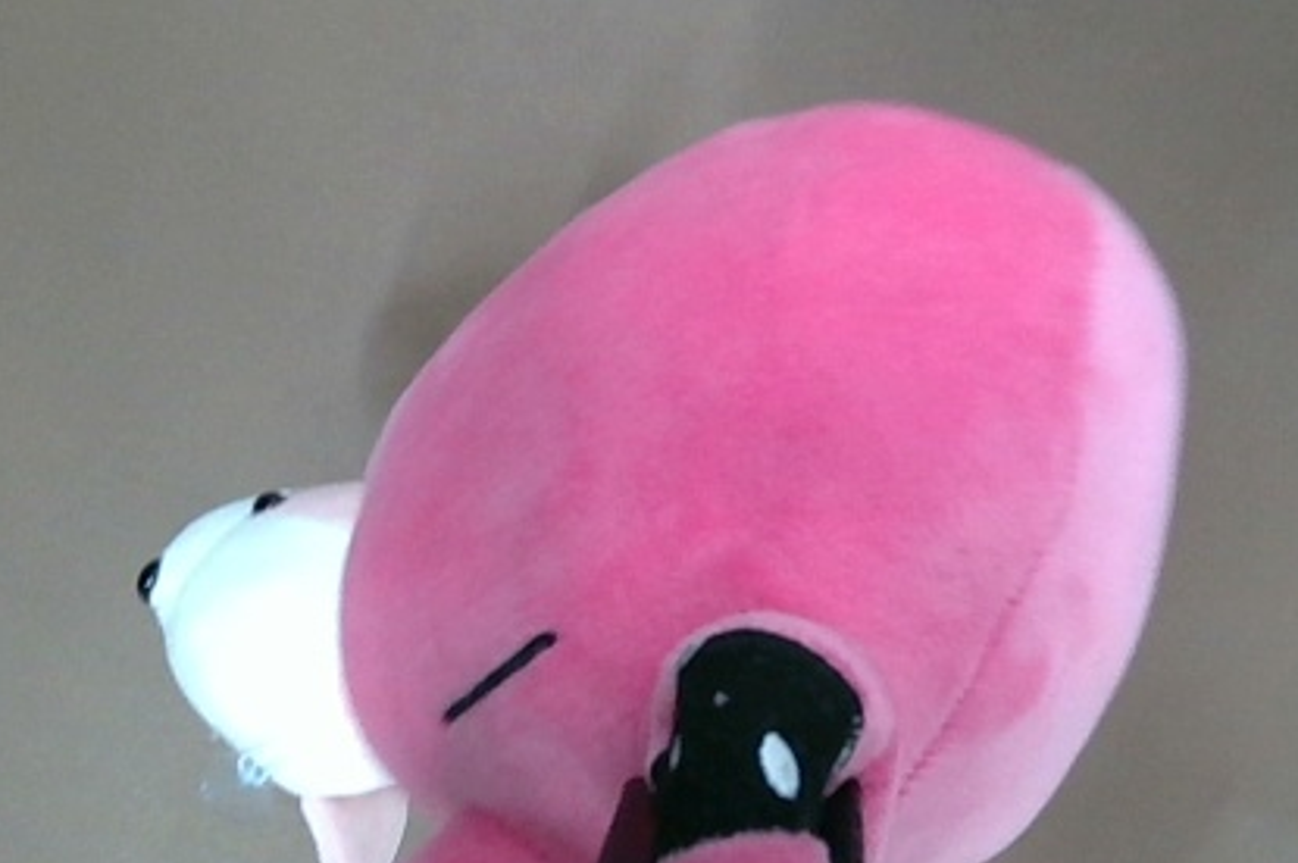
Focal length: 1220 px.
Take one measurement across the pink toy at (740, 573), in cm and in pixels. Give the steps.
Real size ≈ 12.6 cm
Edge pixels: (392, 419), (1090, 729)
Size in pixels = √((1090 - 392)² + (729 - 419)²) = 764 px
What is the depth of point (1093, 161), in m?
0.513
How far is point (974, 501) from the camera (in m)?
0.171
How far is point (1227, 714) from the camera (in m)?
0.596
